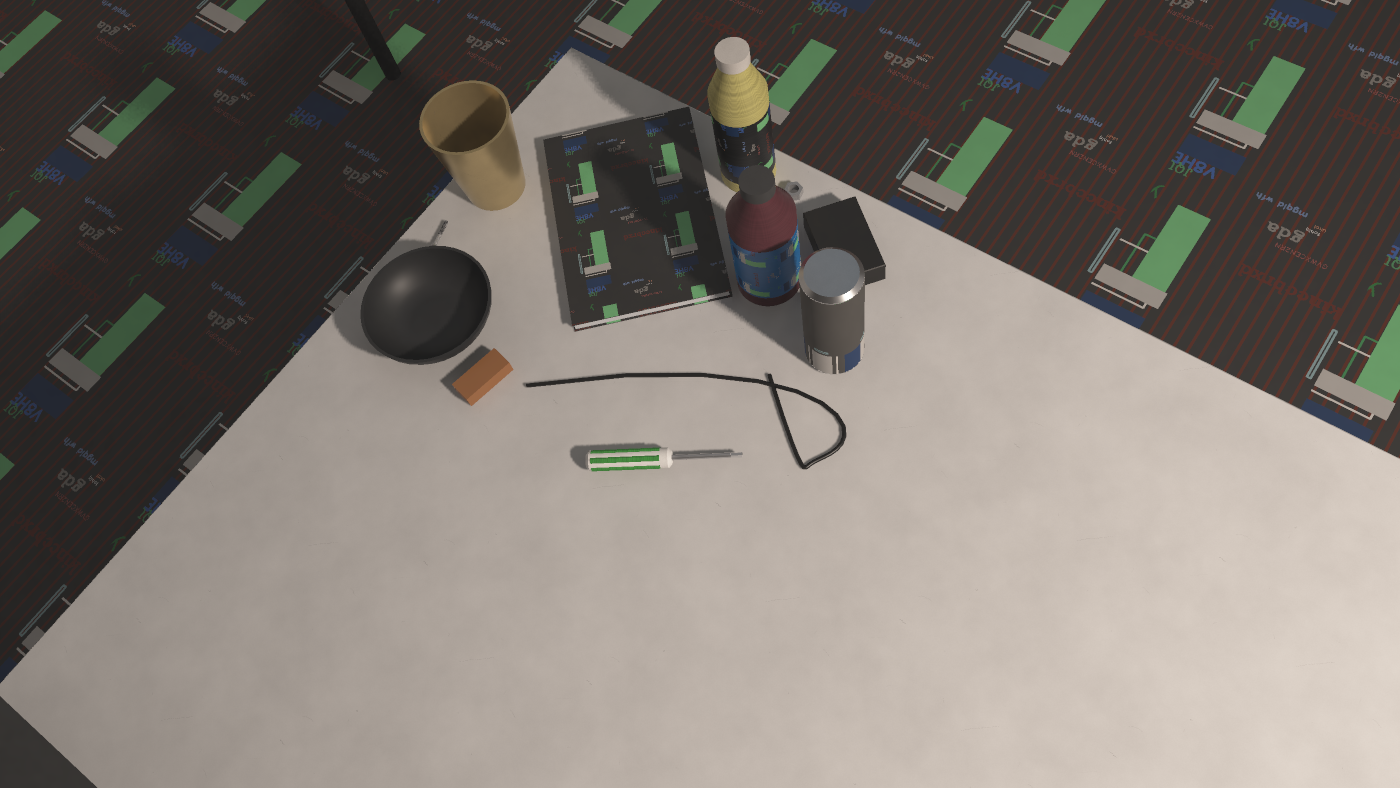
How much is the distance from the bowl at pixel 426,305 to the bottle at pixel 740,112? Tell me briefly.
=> roughly 353 millimeters
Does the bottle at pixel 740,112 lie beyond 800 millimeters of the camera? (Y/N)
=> Y.
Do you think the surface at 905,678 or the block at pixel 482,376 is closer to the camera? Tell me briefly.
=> The surface at 905,678, I think.
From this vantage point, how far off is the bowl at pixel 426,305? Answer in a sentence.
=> Its depth is about 1133 millimeters.
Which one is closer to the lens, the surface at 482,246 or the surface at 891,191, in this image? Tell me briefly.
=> Looks like the surface at 482,246.
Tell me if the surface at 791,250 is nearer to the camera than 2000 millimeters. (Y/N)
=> Y.
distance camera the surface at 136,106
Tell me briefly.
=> Estimated at 2118 millimeters.
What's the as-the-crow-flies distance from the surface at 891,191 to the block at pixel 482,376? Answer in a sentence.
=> It's about 963 millimeters.
